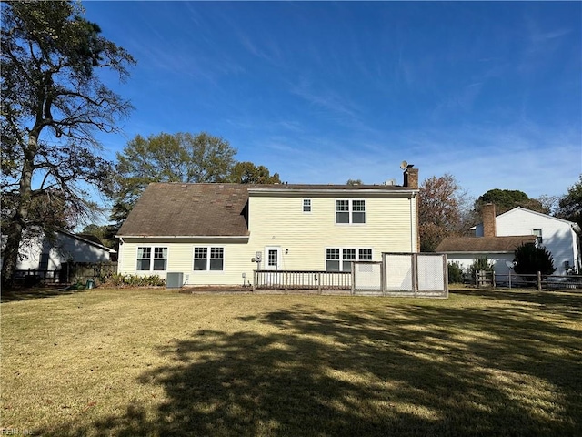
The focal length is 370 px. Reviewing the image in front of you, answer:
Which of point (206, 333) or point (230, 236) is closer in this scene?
point (206, 333)

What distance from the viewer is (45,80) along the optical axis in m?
18.2

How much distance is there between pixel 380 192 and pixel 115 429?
18.8 m

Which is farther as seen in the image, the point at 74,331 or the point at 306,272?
the point at 306,272

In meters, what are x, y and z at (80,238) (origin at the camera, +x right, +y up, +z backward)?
(-17.97, -1.75, -31.92)

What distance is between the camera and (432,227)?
43.4m

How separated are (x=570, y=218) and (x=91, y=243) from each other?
52.1 m

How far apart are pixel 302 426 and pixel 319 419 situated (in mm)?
247

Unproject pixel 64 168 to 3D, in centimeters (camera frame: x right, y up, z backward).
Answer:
(-1131, 247, -1864)

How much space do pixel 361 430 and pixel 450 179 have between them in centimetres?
4505

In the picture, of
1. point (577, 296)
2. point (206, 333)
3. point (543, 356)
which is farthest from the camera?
point (577, 296)

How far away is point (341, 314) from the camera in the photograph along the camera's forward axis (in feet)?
36.7

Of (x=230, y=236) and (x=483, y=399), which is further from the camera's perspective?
(x=230, y=236)

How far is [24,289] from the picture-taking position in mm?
18281

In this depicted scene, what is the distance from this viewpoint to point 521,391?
15.3ft

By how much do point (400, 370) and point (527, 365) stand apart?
2101 mm

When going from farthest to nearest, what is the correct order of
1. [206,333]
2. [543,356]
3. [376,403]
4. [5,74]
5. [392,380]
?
[5,74], [206,333], [543,356], [392,380], [376,403]

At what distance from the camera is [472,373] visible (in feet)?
17.7

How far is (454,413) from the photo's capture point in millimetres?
4004

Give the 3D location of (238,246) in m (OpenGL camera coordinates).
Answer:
(-2.95, -1.56, -21.09)

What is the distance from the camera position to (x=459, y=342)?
7.43m

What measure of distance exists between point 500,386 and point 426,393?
3.61ft

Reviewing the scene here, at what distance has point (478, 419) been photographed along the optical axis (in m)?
3.89
